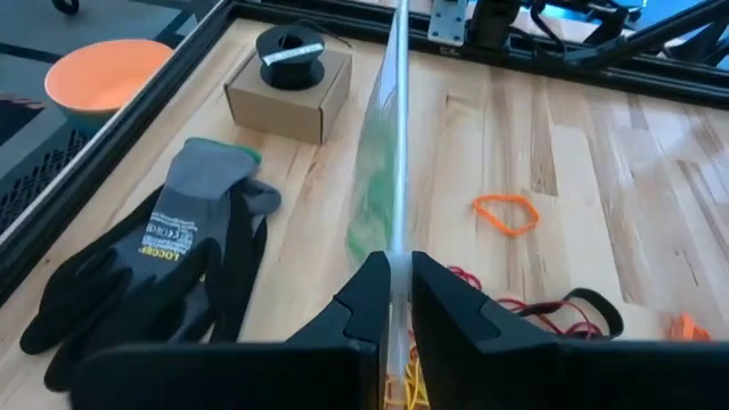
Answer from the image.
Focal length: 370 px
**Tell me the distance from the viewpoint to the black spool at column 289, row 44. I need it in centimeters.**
36.8 centimeters.

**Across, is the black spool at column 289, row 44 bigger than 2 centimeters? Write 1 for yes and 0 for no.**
1

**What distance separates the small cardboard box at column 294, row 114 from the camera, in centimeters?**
That's 37.7 centimeters.

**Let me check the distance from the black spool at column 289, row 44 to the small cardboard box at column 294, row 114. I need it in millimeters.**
Somewhere around 68 millimeters.

